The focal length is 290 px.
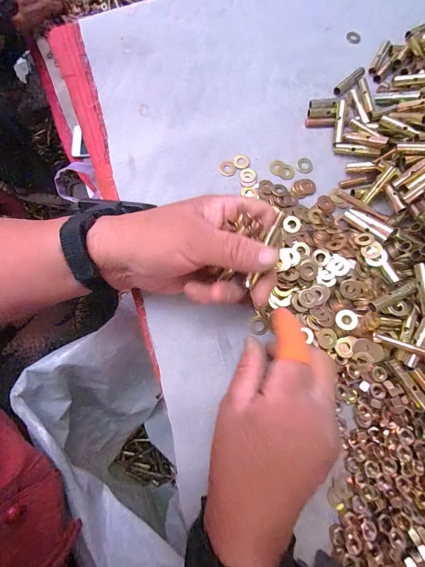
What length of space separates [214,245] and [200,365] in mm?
118

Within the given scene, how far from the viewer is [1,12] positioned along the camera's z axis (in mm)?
491

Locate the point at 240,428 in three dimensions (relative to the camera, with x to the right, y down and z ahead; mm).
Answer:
(18, 92, 193)

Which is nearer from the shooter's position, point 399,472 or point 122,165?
point 399,472

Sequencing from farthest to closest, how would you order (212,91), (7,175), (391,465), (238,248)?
1. (7,175)
2. (212,91)
3. (391,465)
4. (238,248)

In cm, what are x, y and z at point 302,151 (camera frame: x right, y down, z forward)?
(9.6, -14.1, 30.6)

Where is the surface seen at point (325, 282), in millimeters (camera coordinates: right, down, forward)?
(101, -2, 263)

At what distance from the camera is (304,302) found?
26.0cm

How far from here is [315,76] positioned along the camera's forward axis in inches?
12.85

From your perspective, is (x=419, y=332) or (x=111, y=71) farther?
(x=111, y=71)

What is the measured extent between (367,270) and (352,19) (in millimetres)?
324

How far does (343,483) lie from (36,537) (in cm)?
24.2

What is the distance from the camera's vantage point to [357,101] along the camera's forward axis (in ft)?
1.026

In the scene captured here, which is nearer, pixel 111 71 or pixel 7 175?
pixel 111 71

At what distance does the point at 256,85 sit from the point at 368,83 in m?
0.127

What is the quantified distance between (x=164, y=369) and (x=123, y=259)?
10.7cm

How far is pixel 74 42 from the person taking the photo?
0.318m

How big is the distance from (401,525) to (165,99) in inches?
16.62

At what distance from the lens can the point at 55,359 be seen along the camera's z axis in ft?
1.054

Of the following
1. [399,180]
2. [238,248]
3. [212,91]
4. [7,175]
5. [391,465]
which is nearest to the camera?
[238,248]

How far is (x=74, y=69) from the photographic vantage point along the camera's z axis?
0.316 meters

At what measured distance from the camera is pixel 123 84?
12.17 inches

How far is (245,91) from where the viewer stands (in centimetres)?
31.6
